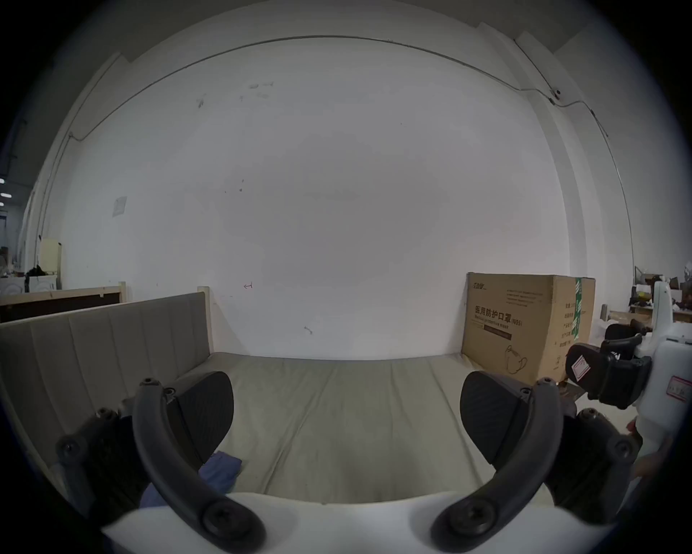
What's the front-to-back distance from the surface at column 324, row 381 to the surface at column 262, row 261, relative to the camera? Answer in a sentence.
From the camera, the surface at column 262, row 261 is more distant than the surface at column 324, row 381 by 21.7 centimeters.
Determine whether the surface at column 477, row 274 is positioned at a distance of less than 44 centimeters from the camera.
No.
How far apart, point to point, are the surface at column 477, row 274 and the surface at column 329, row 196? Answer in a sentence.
As the crow flies, the surface at column 477, row 274 to the surface at column 329, row 196 is 93.0 centimeters.
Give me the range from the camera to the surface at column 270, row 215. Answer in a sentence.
The camera sees the surface at column 270, row 215 at a depth of 101.5 centimeters.
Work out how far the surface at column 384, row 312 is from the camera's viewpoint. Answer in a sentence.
The distance from the camera to the surface at column 384, row 312 comes out to 106.7 centimeters.
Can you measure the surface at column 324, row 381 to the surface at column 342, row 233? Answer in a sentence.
The surface at column 324, row 381 and the surface at column 342, row 233 sit about 71.8 centimeters from each other.
